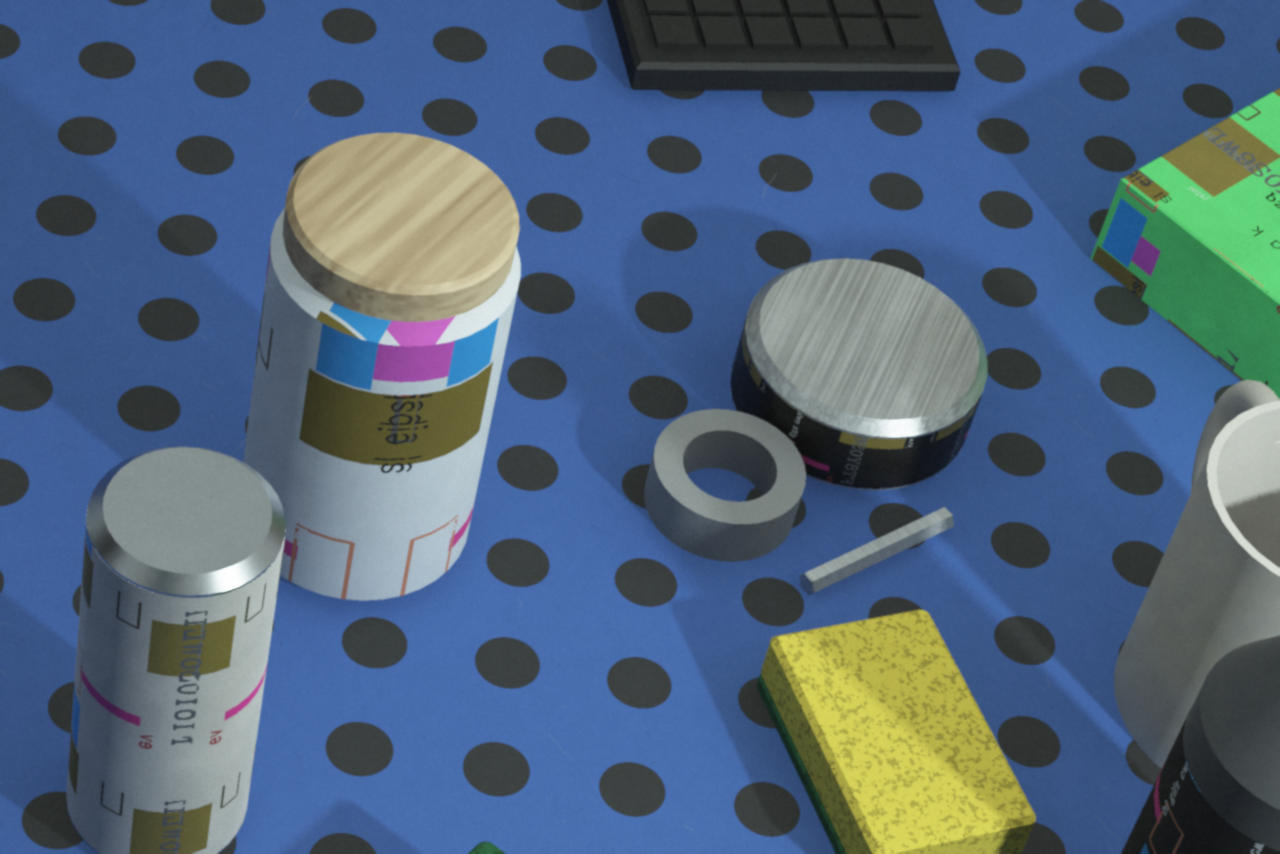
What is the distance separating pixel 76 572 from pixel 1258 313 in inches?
16.88

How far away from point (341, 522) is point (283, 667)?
5.0cm

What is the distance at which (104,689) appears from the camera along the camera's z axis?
2.861 feet

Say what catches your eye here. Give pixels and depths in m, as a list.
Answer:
- jar (381,359): 0.925 m
- can (172,651): 0.850 m

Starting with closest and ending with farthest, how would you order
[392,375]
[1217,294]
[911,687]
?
1. [392,375]
2. [911,687]
3. [1217,294]

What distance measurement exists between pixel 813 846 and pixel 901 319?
20.7cm

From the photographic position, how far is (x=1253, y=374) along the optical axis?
114.8 centimetres

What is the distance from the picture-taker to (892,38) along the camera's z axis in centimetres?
122.9

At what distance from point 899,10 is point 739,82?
7.7cm

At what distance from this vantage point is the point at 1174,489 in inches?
43.71

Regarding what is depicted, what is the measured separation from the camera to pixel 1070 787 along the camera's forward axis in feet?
3.315

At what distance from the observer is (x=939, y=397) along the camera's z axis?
1071mm

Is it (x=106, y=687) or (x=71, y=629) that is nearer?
(x=106, y=687)

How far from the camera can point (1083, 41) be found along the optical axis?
1.276 metres

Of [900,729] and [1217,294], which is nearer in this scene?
[900,729]

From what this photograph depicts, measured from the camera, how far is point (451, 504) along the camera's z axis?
0.990 meters

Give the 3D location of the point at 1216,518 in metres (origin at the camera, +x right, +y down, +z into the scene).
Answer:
(0.175, 0.028, 0.961)

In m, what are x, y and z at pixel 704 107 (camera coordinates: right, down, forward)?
(0.025, -0.121, 1.207)
